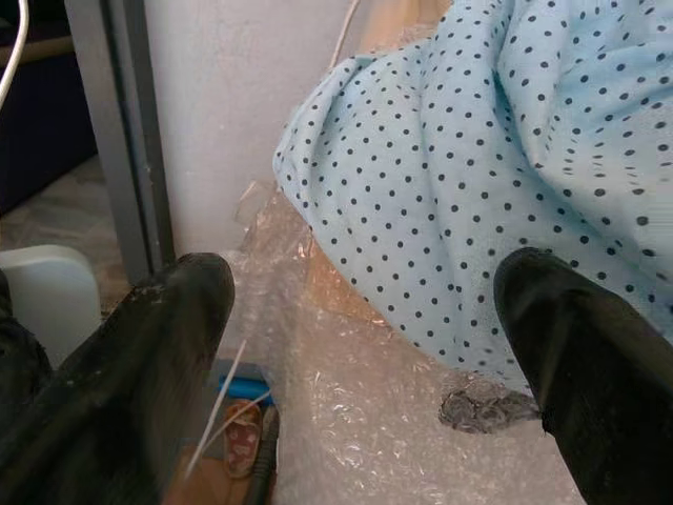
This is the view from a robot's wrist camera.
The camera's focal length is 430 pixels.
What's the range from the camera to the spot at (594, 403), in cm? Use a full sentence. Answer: The distance from the camera to the spot at (594, 403) is 6.7 cm.
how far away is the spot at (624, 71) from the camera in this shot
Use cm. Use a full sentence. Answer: The spot at (624, 71) sits 10.6 cm from the camera.
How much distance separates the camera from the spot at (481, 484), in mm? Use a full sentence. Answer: The spot at (481, 484) lies at roughly 177 mm from the camera.
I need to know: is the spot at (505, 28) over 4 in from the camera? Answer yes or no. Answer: Yes
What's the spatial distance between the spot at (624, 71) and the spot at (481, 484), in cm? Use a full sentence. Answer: A string stretched from the spot at (624, 71) to the spot at (481, 484) would measure 15.9 cm.
